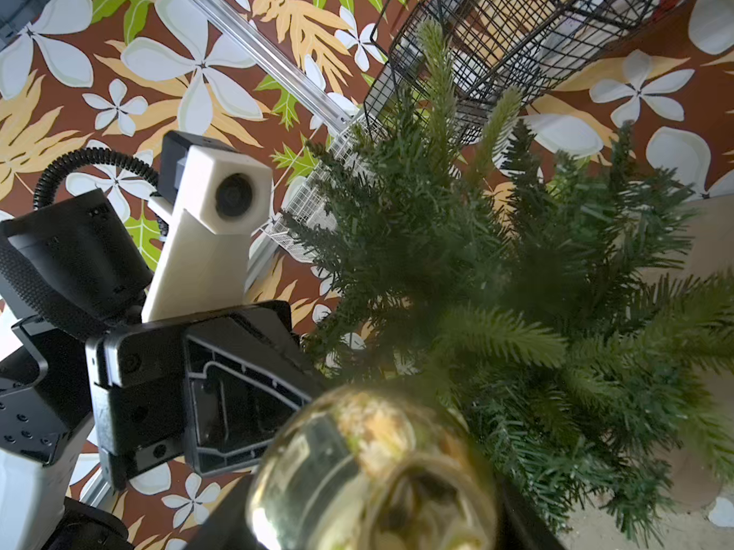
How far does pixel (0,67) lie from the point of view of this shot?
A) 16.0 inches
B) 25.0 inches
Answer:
B
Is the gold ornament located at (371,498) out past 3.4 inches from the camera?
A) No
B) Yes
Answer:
A
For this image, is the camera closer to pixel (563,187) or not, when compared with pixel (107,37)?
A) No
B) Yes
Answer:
B
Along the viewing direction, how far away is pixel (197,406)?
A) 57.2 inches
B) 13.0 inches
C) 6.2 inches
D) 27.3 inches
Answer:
C
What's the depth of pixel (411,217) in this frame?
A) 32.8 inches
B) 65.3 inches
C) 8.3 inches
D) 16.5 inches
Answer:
C
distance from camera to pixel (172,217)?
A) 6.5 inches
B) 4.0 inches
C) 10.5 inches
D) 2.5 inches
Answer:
A
